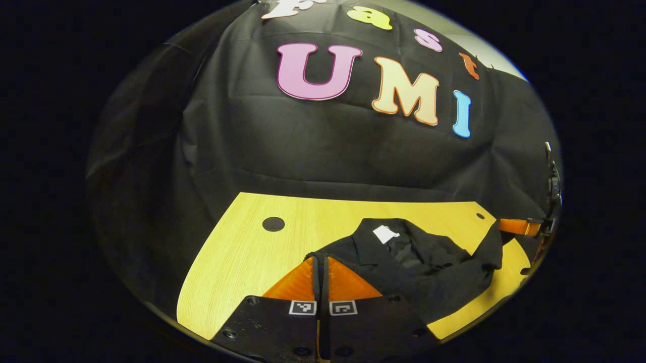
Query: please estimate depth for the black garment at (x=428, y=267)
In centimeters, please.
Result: roughly 21.5 centimeters
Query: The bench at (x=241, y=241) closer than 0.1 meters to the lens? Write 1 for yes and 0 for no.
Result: 0
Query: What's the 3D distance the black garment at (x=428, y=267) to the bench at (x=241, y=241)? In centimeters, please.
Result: roughly 36.6 centimeters
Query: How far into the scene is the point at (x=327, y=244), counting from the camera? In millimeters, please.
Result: roughly 288 millimeters
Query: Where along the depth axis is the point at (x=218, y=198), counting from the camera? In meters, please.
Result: roughly 0.616 meters
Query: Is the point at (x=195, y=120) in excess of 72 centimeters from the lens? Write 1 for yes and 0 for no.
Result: 0
